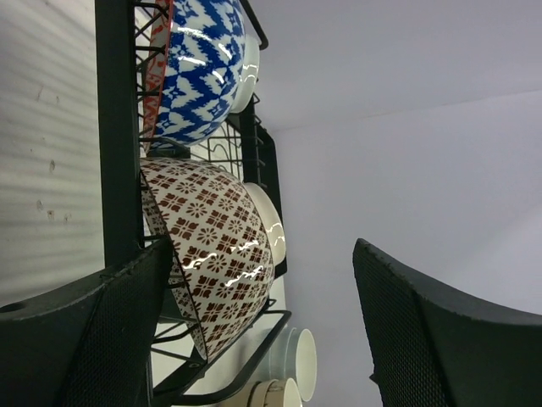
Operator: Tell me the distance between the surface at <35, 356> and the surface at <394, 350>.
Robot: 9.1 cm.
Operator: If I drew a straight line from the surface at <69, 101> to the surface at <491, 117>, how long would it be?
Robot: 105.8 cm.
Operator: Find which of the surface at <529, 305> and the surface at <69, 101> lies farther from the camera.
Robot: The surface at <529, 305>.
